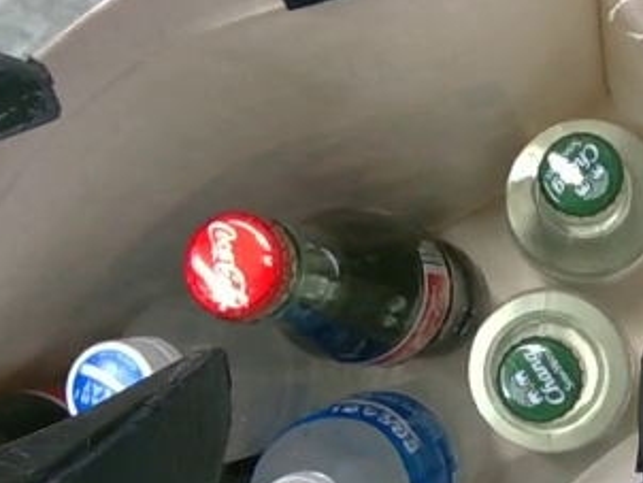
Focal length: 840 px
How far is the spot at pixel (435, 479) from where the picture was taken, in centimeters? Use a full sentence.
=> The spot at pixel (435, 479) is at a depth of 29.1 cm.
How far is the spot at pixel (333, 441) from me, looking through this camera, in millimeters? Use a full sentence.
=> The spot at pixel (333, 441) appears at a camera distance of 277 mm.
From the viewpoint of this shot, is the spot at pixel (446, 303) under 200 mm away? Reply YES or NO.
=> NO.
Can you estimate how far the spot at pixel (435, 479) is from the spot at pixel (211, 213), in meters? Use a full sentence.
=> Taking depth into account, the spot at pixel (211, 213) and the spot at pixel (435, 479) are 0.129 m apart.
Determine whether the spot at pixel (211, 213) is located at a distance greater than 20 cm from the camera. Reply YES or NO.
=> YES.
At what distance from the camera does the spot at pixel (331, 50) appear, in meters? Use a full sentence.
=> The estimated depth of the spot at pixel (331, 50) from the camera is 0.241 m.
